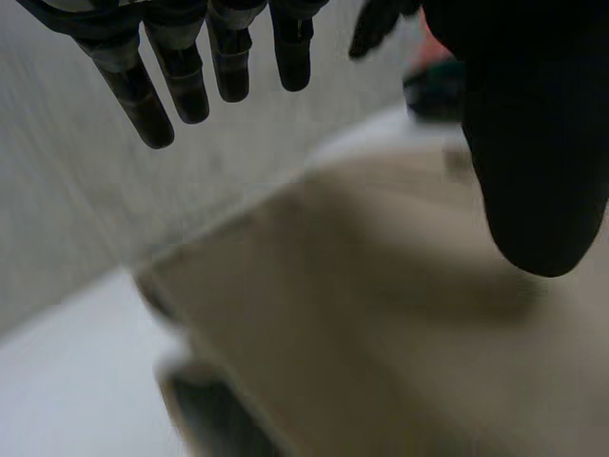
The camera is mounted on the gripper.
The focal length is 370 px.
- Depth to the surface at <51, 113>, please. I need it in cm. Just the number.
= 50
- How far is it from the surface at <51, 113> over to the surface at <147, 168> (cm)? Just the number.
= 14
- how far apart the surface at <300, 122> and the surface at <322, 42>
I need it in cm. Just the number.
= 18
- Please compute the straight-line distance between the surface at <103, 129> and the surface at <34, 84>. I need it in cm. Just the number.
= 9
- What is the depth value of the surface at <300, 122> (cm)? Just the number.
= 74
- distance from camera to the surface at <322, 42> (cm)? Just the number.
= 76
